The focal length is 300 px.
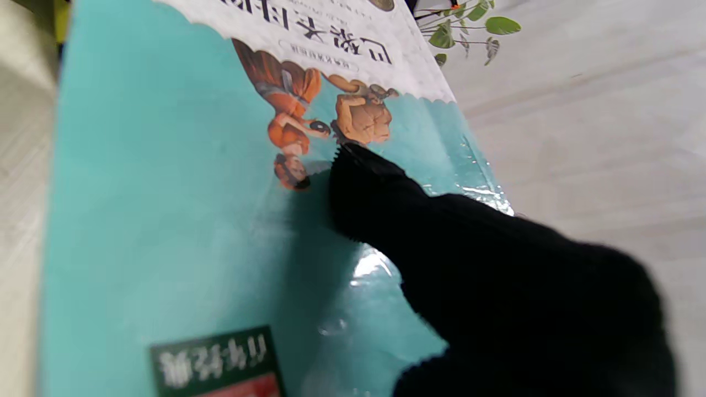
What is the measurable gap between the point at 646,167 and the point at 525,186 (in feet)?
0.596

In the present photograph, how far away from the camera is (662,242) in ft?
1.471

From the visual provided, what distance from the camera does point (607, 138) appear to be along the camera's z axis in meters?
0.561

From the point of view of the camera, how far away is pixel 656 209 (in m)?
0.471

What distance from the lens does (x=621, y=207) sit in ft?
1.637

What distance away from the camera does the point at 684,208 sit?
1.483 ft

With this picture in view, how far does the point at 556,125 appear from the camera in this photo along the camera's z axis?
0.631 m

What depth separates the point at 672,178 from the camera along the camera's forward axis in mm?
478

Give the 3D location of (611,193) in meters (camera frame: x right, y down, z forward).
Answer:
(0.470, -0.007, 0.517)

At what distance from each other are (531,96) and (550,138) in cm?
13.1

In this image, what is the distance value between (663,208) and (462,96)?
469 mm

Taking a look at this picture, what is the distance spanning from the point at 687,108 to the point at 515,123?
0.880 ft

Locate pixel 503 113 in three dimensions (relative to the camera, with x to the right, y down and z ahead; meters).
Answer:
(0.385, -0.199, 0.706)

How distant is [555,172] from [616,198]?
0.104 m

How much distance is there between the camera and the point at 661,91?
1.819 ft

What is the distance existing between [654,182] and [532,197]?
0.176 meters

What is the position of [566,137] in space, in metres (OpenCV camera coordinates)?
(0.458, -0.122, 0.604)

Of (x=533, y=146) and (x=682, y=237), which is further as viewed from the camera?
(x=533, y=146)

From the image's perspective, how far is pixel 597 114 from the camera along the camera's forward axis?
23.42 inches
